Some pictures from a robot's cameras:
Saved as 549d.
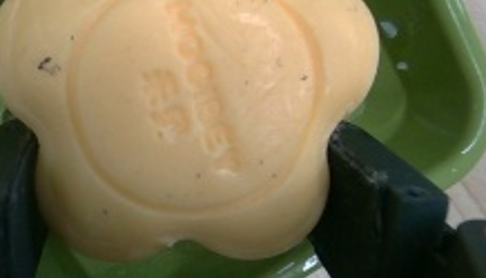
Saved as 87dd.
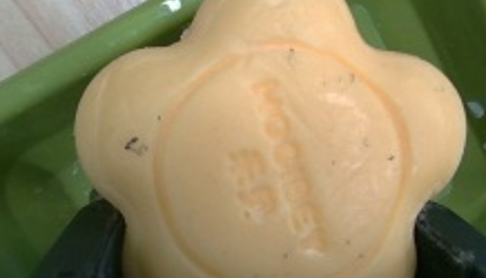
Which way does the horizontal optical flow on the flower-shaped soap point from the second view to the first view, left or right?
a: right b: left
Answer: b
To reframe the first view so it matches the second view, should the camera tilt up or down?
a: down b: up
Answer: b
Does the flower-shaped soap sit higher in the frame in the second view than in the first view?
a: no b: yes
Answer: a
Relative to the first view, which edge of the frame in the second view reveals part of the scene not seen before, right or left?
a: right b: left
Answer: b
